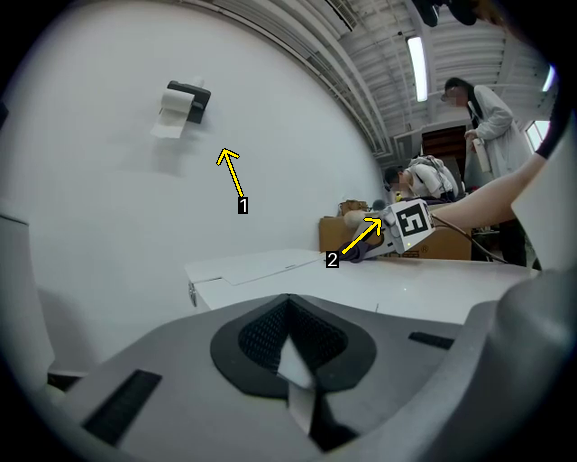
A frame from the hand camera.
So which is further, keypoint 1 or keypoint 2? Keypoint 1
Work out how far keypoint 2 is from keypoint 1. 61 cm
